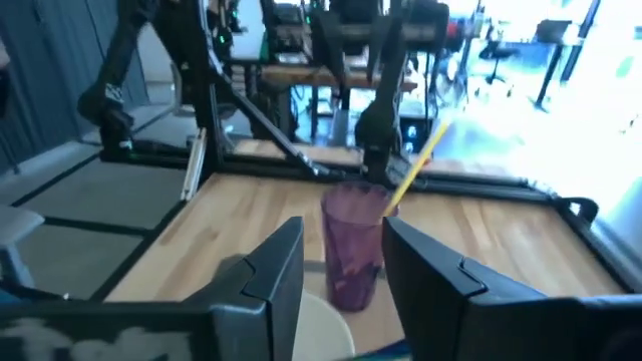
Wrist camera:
### Camera distance of the thin yellow utensil @ (435, 138)? A rough figure will do.
338 mm

### Where is the thin yellow utensil @ (435, 138) left-right relative to the gripper fingers, and how far? A rough figure will do.
Right 110 mm

